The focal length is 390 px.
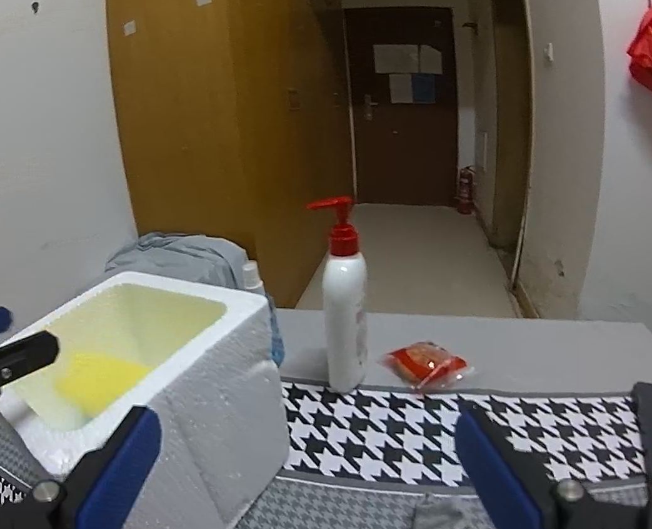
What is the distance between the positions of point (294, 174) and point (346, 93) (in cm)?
190.1

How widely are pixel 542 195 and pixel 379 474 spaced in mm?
1750

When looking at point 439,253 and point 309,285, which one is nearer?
point 309,285

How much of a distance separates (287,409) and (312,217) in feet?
6.714

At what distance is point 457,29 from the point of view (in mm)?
3028

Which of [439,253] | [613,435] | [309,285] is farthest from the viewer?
[439,253]

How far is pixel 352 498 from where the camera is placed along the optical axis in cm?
27.0

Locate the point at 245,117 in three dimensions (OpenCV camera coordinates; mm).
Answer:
(-302, -576, 1392)

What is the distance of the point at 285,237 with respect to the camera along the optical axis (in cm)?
190.9

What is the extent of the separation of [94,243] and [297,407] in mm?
1346

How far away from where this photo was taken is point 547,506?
0.059 meters

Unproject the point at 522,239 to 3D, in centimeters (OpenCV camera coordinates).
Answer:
(110.6, -16.2, 196.2)

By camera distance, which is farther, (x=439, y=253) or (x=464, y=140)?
(x=464, y=140)

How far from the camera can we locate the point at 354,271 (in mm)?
353

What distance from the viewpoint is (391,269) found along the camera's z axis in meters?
2.484

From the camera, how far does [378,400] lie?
378mm

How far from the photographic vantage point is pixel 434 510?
222mm

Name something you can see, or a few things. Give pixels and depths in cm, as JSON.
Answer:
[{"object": "houndstooth cloth", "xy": [368, 440], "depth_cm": 32.9}, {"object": "pump bottle", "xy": [344, 303], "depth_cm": 35.2}, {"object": "red packet", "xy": [427, 362], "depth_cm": 39.3}, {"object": "box", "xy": [212, 440], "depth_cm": 20.9}]
